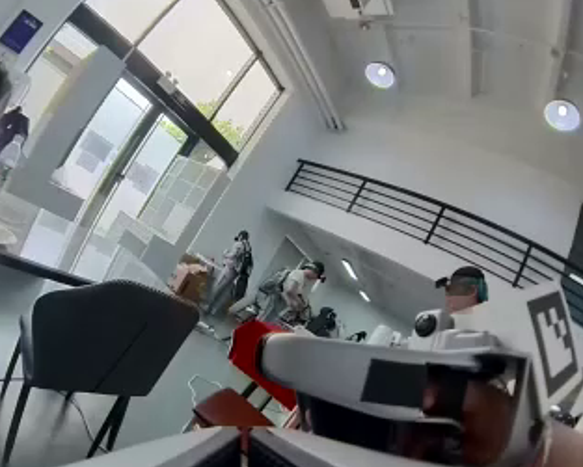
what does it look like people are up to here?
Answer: it looks like a few people wearing headgear are working with some robotic-looking gear in a big open room.
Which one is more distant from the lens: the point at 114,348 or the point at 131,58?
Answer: The point at 131,58.
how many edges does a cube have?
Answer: a cube has 12 edges.
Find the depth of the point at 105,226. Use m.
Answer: 3.70 m.
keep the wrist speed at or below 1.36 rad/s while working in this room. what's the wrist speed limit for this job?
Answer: the wrist speed limit is 1.36 rad/s.
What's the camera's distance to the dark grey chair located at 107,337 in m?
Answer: 0.56 m.
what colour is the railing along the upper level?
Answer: the railing is black.
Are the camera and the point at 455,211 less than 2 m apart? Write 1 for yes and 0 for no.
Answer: 0
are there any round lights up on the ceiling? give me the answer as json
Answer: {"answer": "yes"}
